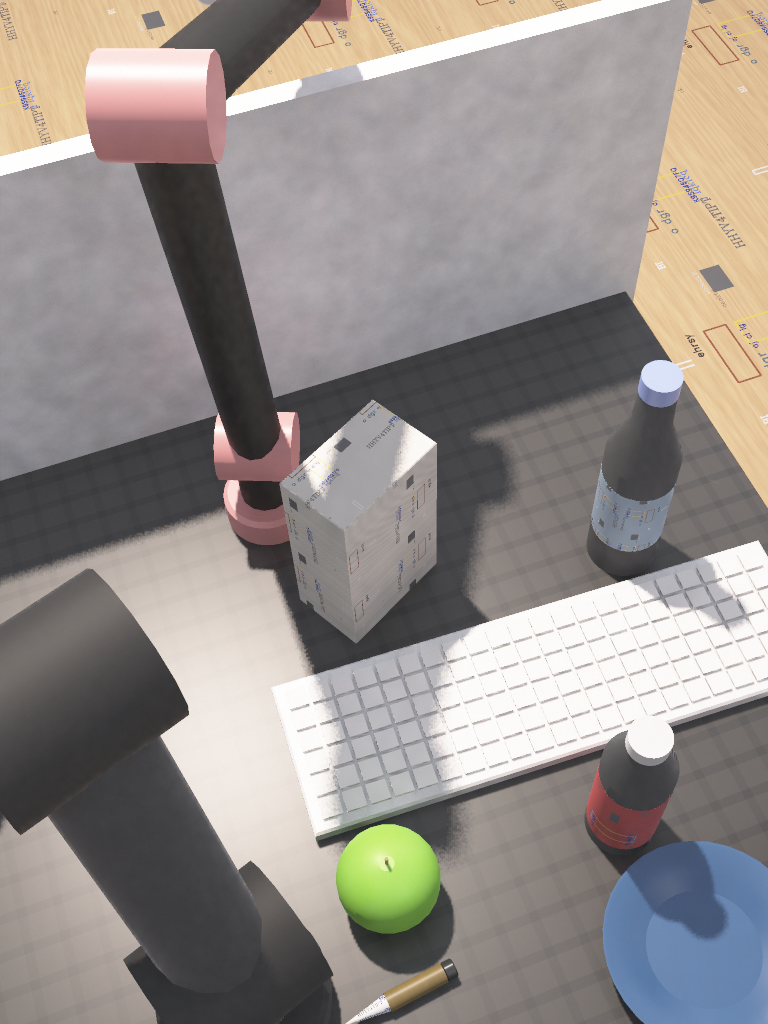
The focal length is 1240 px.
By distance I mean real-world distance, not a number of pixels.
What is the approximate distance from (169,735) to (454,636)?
9.62 inches

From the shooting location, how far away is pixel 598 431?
114.7cm

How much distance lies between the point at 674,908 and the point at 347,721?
28.1cm

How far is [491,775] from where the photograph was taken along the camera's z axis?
0.95m

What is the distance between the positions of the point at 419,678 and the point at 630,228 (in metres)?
0.48

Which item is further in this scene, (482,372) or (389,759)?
(482,372)

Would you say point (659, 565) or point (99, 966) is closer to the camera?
point (99, 966)

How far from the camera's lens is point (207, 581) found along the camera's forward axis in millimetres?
1071

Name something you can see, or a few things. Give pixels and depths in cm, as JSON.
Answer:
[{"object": "bottle", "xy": [632, 787], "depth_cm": 82.9}, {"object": "box", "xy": [363, 519], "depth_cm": 90.1}]

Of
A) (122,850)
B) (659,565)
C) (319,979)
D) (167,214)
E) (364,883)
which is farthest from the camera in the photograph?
(659,565)

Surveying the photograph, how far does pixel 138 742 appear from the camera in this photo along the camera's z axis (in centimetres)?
61.3

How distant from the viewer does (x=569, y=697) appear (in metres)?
0.98

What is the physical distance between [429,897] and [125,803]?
309 millimetres

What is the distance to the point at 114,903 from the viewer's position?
696mm

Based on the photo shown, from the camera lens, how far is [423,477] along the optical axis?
3.097 feet

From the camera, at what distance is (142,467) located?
1.14 metres

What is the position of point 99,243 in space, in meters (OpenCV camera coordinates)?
(-0.221, -0.208, 0.959)

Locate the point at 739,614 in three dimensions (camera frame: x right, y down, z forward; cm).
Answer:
(29.3, 8.4, 101.8)
